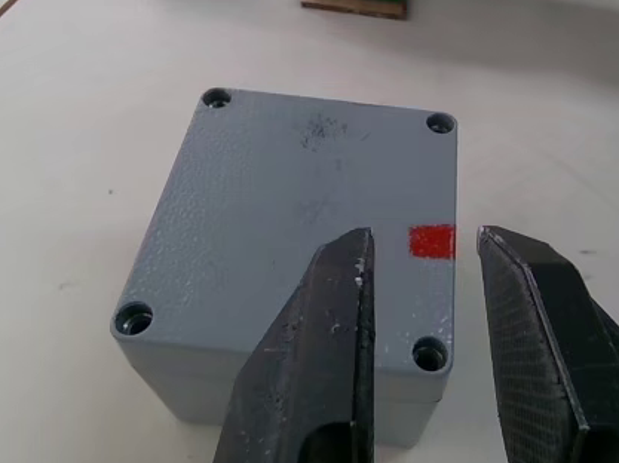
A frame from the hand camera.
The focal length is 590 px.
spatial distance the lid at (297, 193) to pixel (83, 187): 10 cm
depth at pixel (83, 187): 21 cm
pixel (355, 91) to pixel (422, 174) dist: 10 cm
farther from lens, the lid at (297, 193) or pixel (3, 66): Pixel (3, 66)
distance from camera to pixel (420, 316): 12 cm
